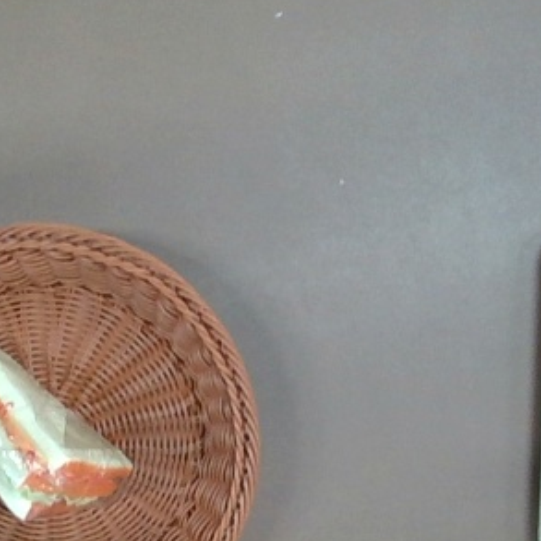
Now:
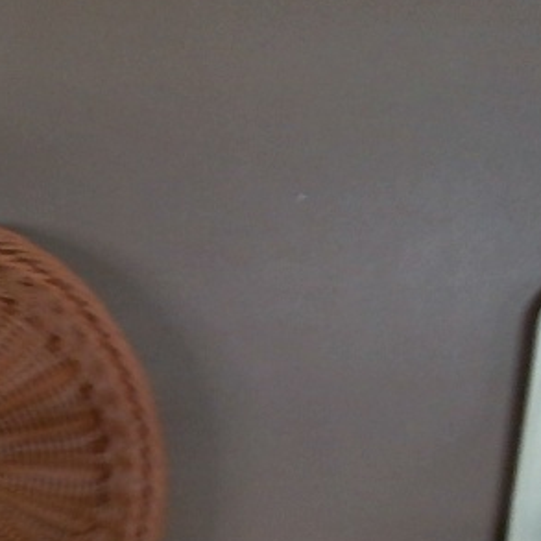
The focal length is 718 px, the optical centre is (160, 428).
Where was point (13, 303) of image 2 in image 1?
[110, 297]
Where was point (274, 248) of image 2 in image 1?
[322, 228]
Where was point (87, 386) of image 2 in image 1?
[179, 360]
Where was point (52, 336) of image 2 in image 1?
[145, 322]
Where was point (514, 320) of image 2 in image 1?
[530, 266]
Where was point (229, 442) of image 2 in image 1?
[301, 395]
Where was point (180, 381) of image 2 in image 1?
[254, 348]
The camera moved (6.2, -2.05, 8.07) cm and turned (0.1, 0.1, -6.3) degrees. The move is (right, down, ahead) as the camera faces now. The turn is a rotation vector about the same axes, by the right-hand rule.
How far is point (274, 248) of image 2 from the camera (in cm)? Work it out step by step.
In image 1: (322, 228)
Lens distortion: small
Without the rotation = (322, 228) rotated by (-0.1, -0.1, 6.3) degrees = (341, 248)
Shift in x = 341 - 274 = 67 px
Pixels from centre = 341 - 160 = 181 px
Depth = (focal length * move right - pixels from centre * move ahead) / shift = (718 * 6.2 - 181 * 8.07) / 67 = (4451.6 - 1460.67) / 67 = 2990.93 / 67 = 44.6 cm
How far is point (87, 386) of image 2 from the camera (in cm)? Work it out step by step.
In image 1: (179, 360)
Lens distortion: small
Without the rotation = (179, 360) rotated by (-0.1, -0.1, 6.3) degrees = (185, 364)
Shift in x = 185 - 87 = 98 px
Pixels from centre = 185 - 160 = 25 px
Depth = (focal length * move right - pixels from centre * move ahead) / shift = (718 * 6.2 - 25 * 8.07) / 98 = (4451.6 - 201.75) / 98 = 4249.85 / 98 = 43.4 cm
